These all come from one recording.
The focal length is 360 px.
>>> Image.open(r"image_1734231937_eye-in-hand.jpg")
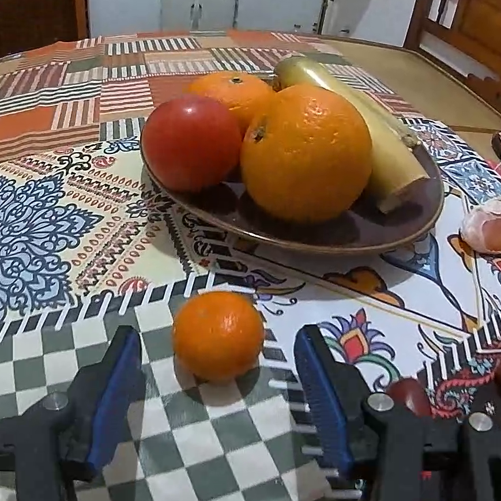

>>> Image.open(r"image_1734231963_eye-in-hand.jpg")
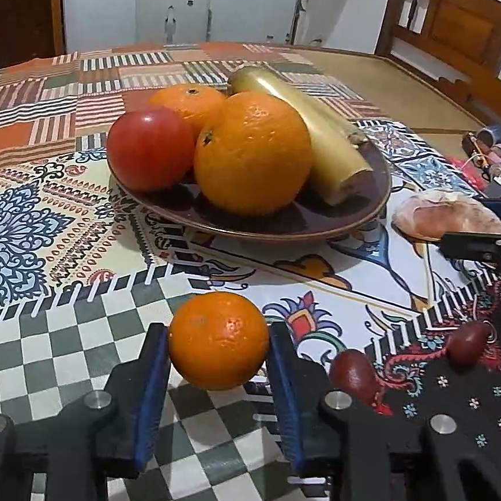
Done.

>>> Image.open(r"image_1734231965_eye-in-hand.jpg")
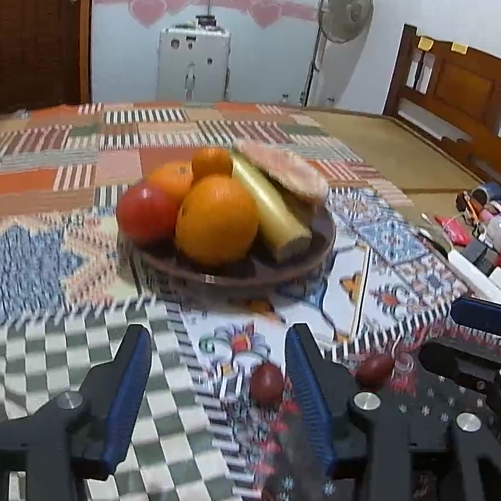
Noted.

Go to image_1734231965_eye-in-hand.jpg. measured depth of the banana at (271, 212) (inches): 10.9
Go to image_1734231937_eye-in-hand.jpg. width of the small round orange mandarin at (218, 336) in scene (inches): 1.3
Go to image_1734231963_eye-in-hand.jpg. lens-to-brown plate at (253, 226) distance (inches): 7.2
